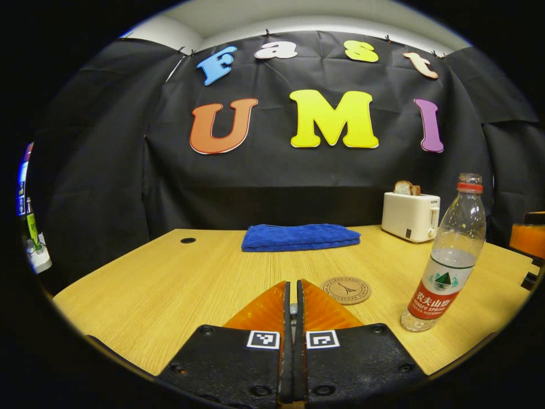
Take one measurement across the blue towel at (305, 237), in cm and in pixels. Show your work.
Physical size ≈ 33.0 cm
Edges: (244, 238), (358, 237)
Size in the image = √((358 − 244)² + (238 − 237)²) = 114 px
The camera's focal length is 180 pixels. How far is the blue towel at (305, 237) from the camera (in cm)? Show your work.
Depth = focal length × physical size ÷ size in the image = 180 × 33.0 ÷ 114 = 52.1 cm
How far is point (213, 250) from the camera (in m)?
0.460
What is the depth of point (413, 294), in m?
0.236
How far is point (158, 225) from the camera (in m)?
0.656
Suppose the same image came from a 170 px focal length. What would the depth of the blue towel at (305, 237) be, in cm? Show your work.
Depth = focal length × physical size ÷ size in the image = 170 × 33.0 ÷ 114 = 49.2 cm
